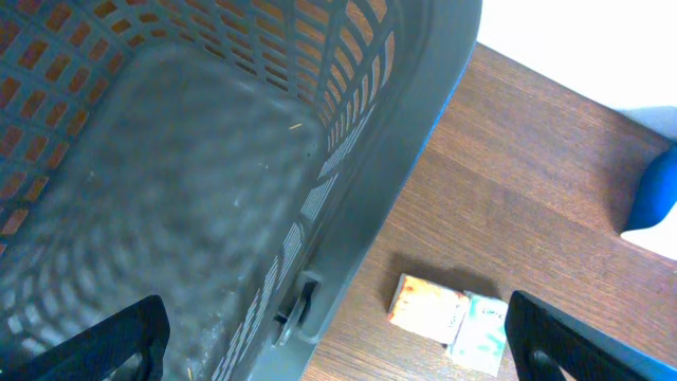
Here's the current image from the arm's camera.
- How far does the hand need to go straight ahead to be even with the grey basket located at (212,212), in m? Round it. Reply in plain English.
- The grey basket located at (212,212) lies ahead of the gripper tips, along the gripper axis, by 0.25 m.
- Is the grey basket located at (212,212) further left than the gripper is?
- Yes
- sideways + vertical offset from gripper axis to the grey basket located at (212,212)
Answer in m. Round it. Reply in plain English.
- The sideways and vertical offset from the gripper's axis to the grey basket located at (212,212) is 0.14 m to the left and 0.11 m down.
